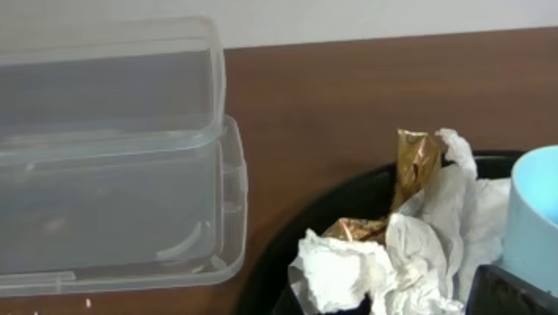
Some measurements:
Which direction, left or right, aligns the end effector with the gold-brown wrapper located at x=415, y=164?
right
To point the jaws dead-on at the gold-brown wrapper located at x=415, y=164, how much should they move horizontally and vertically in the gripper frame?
11.8 centimeters right, 9.3 centimeters down
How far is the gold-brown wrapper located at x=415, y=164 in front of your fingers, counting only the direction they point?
about 19.8 centimeters
